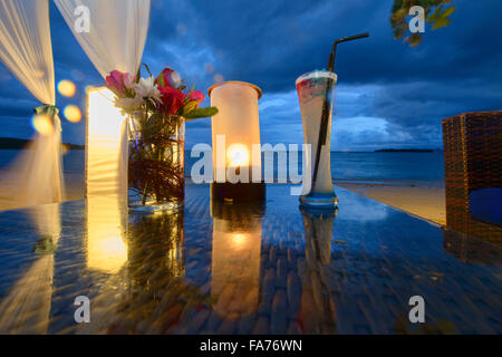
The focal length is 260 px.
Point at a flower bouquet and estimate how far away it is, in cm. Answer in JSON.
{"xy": [156, 134], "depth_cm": 31.6}
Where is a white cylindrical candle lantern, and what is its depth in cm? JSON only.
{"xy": [237, 142], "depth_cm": 41.7}
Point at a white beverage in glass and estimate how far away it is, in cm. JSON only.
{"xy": [311, 136], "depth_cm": 36.2}
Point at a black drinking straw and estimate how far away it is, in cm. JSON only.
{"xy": [326, 102], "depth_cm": 34.0}
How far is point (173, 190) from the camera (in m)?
0.328
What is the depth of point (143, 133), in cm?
31.4
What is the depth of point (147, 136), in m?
0.314
